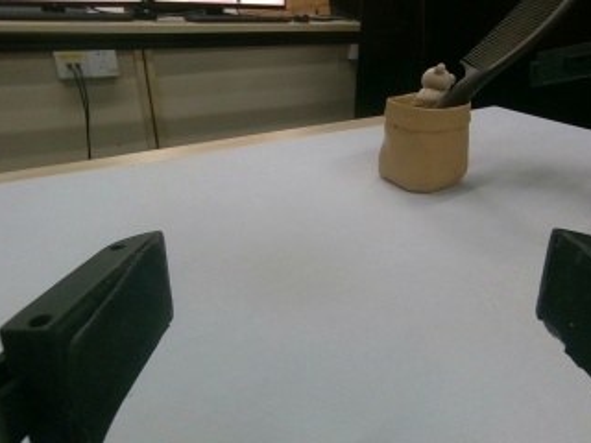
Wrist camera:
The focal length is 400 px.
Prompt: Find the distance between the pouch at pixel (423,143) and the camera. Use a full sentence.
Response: In this image, the depth of the pouch at pixel (423,143) is roughly 33.9 centimetres.

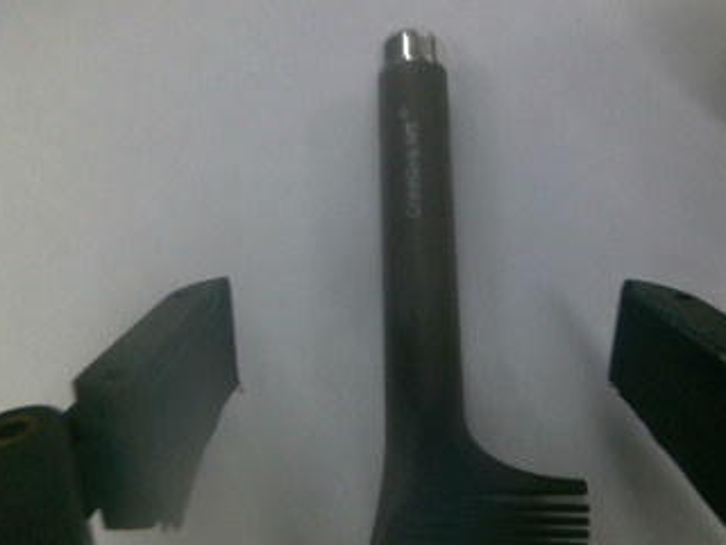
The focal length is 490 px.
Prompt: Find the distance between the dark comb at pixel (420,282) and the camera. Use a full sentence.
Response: In this image, the depth of the dark comb at pixel (420,282) is roughly 9.5 centimetres.

